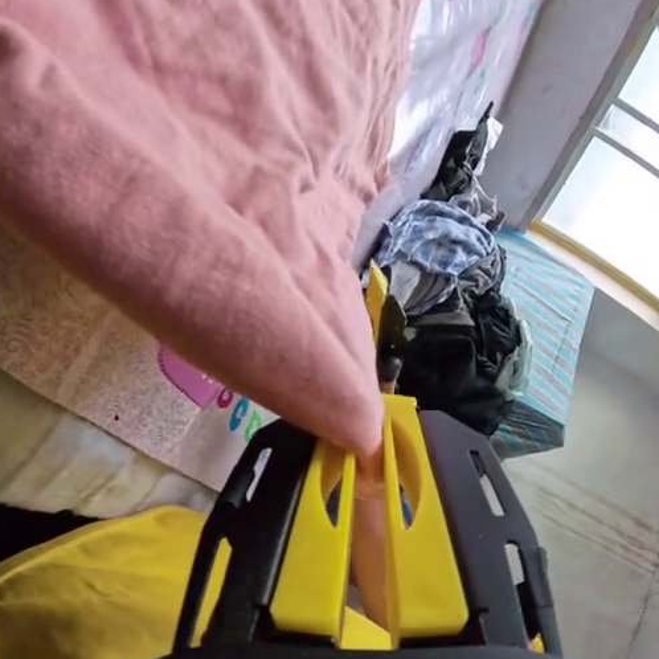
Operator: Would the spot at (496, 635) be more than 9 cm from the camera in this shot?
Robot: Nope.
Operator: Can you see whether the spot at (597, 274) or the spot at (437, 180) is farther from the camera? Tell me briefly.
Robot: The spot at (597, 274) is farther.
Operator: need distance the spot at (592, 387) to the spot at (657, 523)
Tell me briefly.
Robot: Somewhere around 115 cm.
